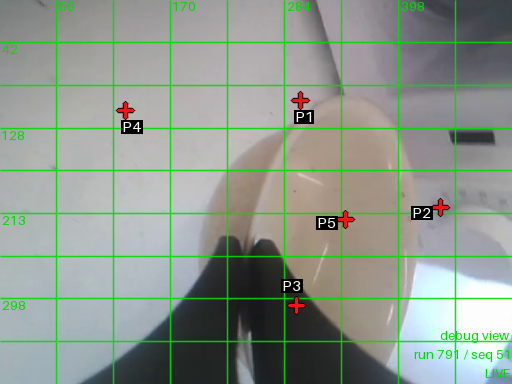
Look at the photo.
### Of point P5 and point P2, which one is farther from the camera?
Point P2

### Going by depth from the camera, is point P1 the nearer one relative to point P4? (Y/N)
N

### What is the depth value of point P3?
3.4 in

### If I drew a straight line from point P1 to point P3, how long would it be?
8.5 in

